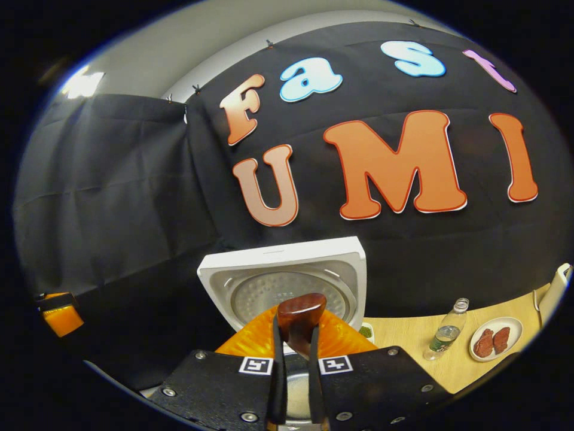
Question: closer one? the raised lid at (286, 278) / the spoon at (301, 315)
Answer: the spoon

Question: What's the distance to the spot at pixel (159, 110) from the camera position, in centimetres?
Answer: roughly 76 centimetres

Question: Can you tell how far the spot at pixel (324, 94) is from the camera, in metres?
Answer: roughly 0.49 metres

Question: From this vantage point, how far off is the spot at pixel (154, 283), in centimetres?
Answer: roughly 56 centimetres

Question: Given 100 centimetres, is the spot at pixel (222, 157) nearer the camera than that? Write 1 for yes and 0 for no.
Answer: 1

